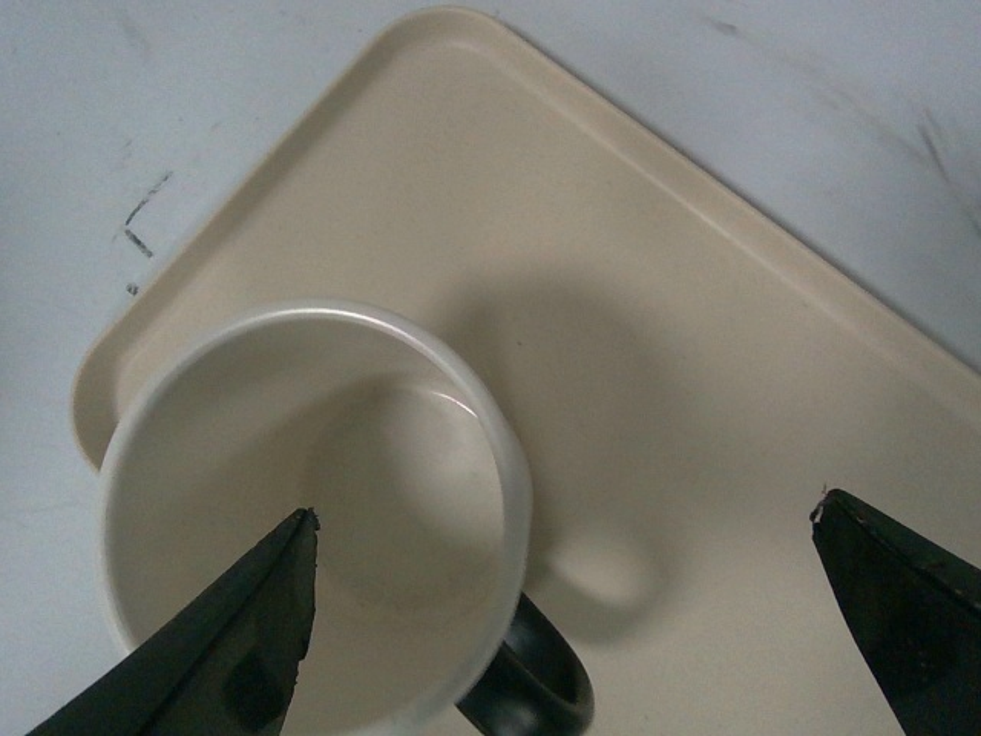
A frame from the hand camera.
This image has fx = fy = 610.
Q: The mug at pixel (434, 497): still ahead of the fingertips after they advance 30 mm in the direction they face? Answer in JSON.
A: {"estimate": true}
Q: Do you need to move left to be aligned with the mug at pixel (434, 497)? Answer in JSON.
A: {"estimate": true}
